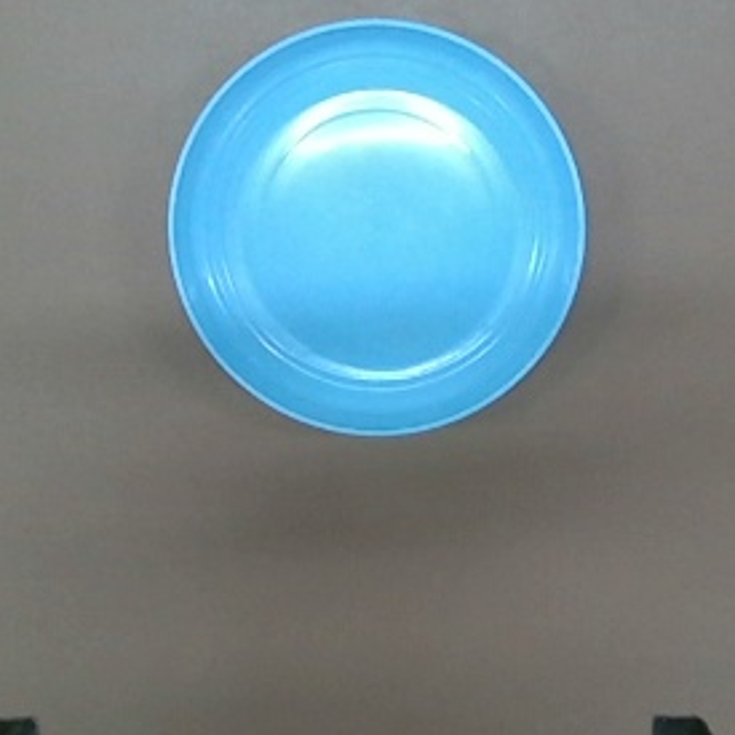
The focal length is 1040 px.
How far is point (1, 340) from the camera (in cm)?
52.4
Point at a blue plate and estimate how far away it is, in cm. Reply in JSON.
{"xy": [380, 201], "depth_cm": 50.9}
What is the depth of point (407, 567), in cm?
55.1
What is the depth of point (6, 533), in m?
0.544
